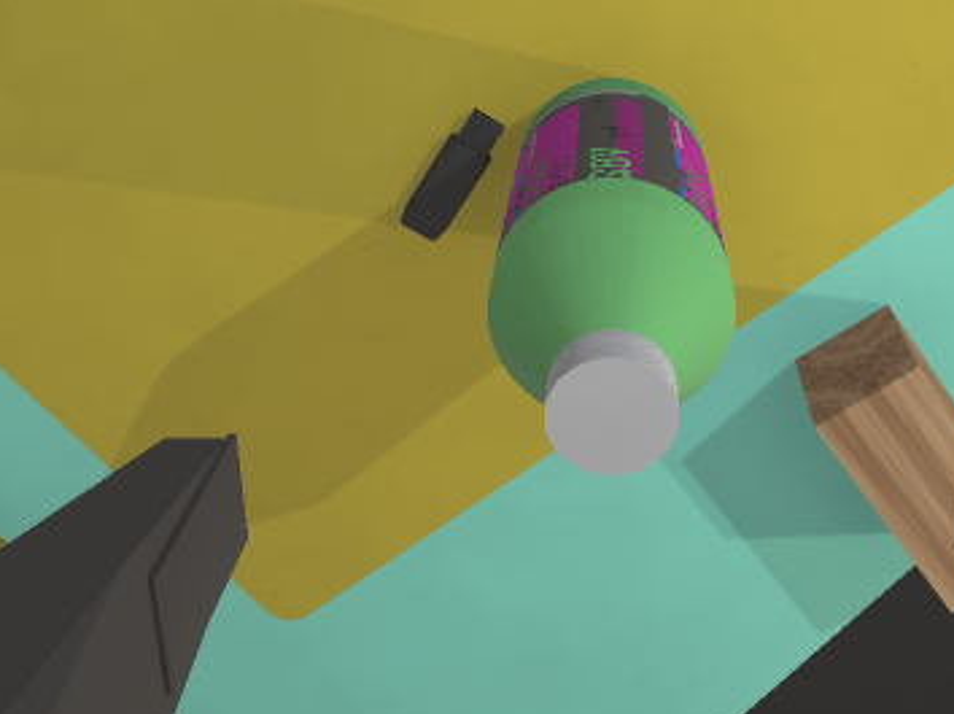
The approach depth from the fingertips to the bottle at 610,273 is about 14.9 centimeters.
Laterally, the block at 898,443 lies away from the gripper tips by 9.7 centimeters right.
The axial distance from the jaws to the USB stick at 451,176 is 27.2 centimeters.
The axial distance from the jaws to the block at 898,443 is 23.6 centimeters.
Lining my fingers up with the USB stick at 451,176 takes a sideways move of 5.5 centimeters left.
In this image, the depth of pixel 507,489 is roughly 45.8 centimeters.
